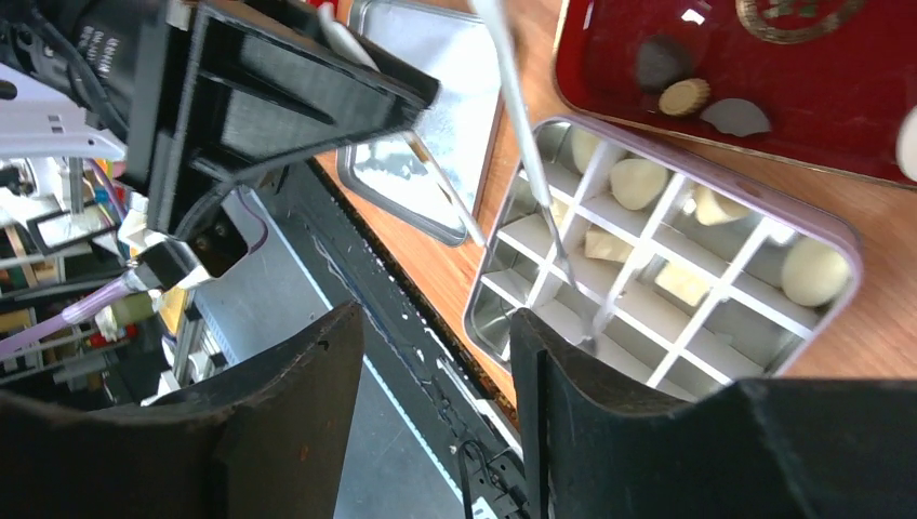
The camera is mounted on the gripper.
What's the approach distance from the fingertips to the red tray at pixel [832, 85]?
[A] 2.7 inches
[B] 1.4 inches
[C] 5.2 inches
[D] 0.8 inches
[C]
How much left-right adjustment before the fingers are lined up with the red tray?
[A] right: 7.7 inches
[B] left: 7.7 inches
[A]
